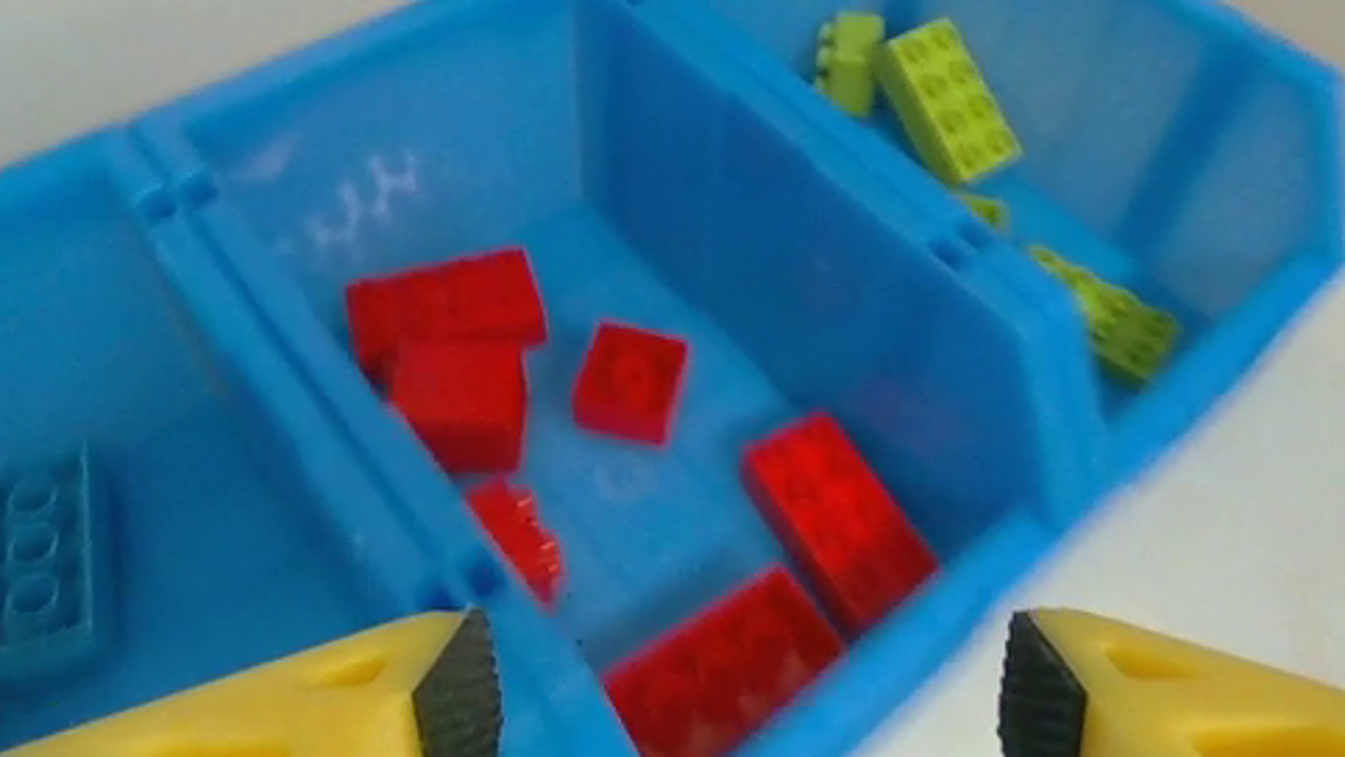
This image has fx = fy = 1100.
### In terms of width, is the lime green brick at [953, 121] larger than 7 cm? Return JSON.
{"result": false}

### When the bright blue plastic tray at [1182, 171] is moved to the red lego at [847, 532], does it go right or left in the photo? Return JSON.
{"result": "left"}

### Could you check if the bright blue plastic tray at [1182, 171] is to the left or right of the lime green brick at [953, 121] in this image? Return JSON.
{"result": "right"}

### Looking from the lime green brick at [953, 121] in the image, is the red lego at [847, 532] up or down? Return JSON.
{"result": "down"}

